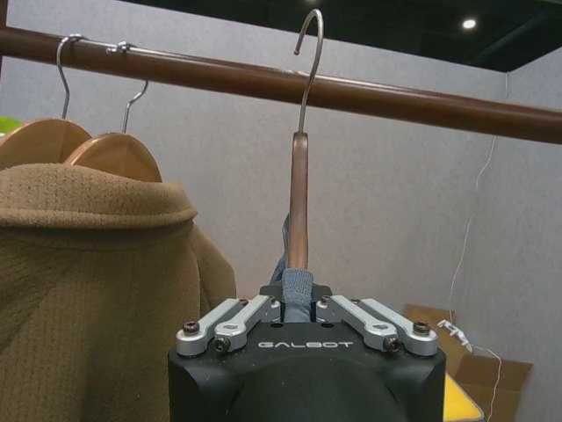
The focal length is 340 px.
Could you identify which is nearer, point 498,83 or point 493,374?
point 493,374

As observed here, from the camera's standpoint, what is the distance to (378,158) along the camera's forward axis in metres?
1.960

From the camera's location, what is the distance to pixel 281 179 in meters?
1.966

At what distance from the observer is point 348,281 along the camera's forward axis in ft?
6.614

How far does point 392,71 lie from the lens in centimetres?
191.6

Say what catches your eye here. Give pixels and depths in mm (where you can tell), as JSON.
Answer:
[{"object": "metal hook", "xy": [320, 42]}, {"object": "wooden hanger", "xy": [299, 198]}, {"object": "bar", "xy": [421, 98], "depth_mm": 270}]

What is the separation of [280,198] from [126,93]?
40.00 inches

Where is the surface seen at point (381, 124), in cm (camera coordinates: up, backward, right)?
(50.4, -193.9, 59.0)

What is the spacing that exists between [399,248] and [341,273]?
0.370 m

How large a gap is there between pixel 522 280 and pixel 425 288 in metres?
0.514

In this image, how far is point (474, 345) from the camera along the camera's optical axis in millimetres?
1798

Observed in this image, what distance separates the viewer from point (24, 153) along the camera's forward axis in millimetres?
274

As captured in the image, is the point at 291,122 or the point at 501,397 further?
the point at 291,122

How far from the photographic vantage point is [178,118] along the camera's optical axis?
192.9 centimetres

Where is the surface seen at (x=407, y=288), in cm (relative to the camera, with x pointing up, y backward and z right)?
(-44.4, -203.3, 77.0)

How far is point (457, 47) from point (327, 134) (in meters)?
3.459

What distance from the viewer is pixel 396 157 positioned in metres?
1.961
